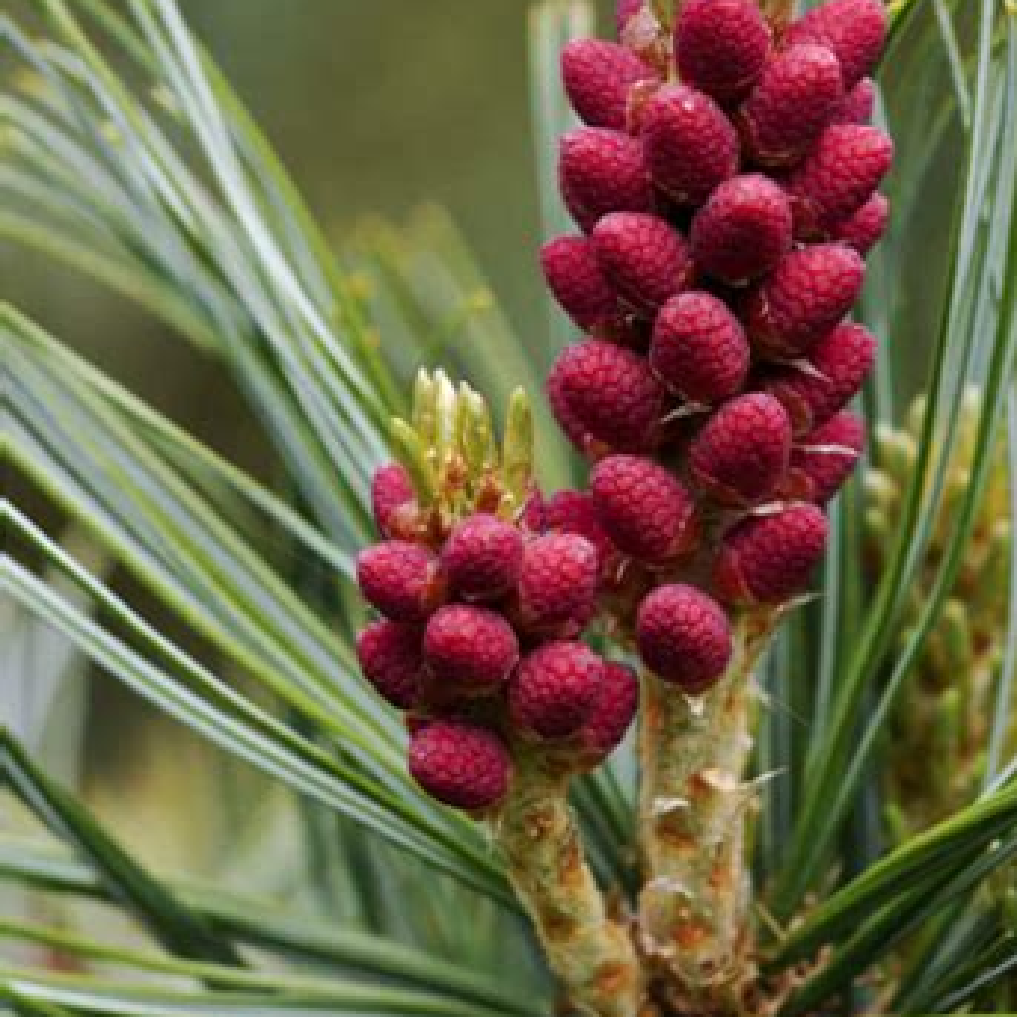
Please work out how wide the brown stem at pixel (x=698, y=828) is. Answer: I'd estimate 1.0 centimeters.
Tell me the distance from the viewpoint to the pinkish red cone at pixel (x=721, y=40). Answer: Maybe 29.8 centimeters.
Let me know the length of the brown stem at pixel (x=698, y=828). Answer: Maybe 3.9 centimeters.
